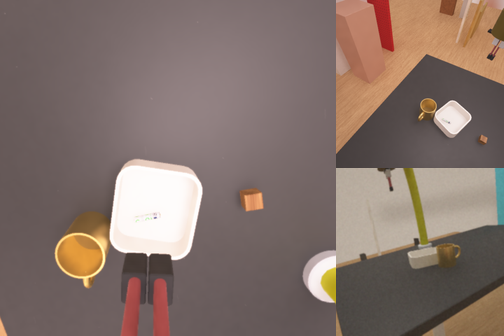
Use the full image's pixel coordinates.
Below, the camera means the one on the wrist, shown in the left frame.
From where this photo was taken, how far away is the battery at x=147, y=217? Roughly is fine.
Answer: 45 cm
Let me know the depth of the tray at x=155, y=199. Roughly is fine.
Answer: 45 cm
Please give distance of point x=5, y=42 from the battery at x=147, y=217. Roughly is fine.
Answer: 35 cm
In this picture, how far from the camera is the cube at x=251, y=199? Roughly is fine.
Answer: 43 cm
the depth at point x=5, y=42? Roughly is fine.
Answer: 39 cm
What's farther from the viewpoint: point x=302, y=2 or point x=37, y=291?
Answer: point x=37, y=291
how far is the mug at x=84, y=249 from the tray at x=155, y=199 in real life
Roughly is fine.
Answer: 15 cm
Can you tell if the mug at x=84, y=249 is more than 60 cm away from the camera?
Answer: no
